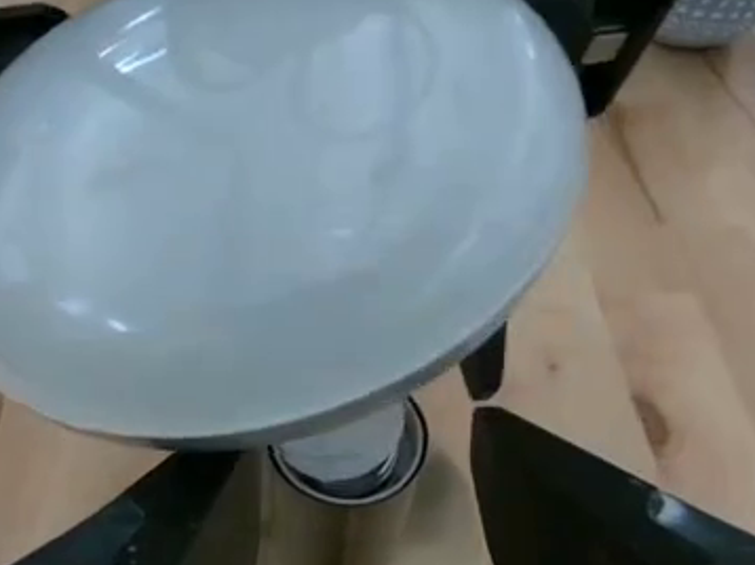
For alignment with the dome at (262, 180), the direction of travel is left.
